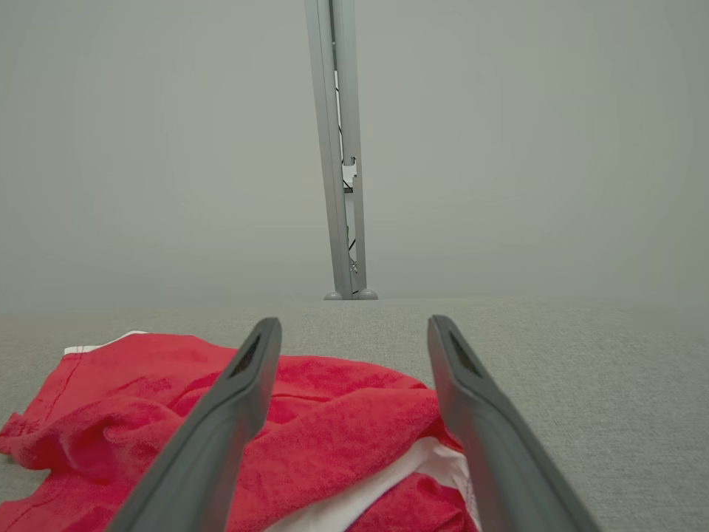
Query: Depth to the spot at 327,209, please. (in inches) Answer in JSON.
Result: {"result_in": 27.2}
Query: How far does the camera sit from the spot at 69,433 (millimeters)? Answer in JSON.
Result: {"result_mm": 187}
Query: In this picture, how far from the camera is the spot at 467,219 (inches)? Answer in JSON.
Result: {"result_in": 26.8}
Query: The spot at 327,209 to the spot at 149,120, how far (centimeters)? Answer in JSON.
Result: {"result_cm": 34.7}
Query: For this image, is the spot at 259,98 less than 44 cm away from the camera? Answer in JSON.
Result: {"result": false}
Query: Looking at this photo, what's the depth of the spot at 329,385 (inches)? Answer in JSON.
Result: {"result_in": 10.0}
